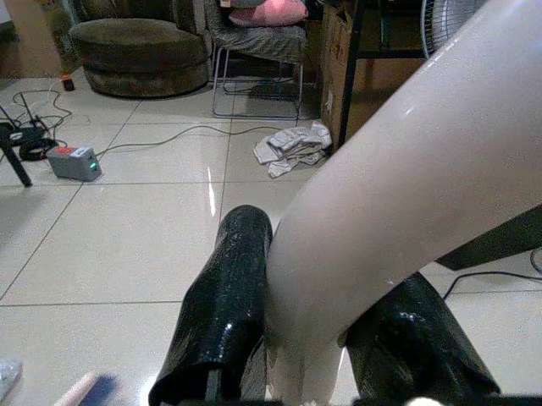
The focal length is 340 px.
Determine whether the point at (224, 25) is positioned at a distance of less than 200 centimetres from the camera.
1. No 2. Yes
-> 2.
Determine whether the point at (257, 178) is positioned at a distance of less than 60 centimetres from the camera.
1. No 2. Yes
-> 1.
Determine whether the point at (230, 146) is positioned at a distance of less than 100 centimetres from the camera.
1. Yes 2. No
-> 2.
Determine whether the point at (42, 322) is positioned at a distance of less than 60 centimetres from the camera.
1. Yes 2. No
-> 2.
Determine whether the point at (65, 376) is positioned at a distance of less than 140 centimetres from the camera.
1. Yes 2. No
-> 1.
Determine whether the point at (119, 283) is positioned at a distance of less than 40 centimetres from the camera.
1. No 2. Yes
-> 1.
